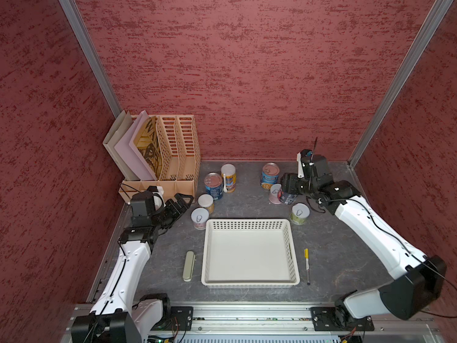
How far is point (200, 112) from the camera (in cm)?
103.0
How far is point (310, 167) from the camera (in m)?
0.598
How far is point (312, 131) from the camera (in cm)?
111.5
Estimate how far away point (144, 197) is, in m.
0.624
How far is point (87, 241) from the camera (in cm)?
83.6
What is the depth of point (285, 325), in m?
0.747
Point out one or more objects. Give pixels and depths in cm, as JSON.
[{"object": "beige oblong case", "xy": [190, 256], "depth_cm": 85.7}, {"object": "yellow black patterned magazine", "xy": [148, 141], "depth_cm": 101.9}, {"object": "beige folder", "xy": [124, 122], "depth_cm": 95.7}, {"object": "pink folder", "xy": [127, 148], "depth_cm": 88.1}, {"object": "yellow capped pen", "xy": [307, 250], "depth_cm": 89.9}]
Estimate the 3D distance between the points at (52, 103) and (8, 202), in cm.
31.6
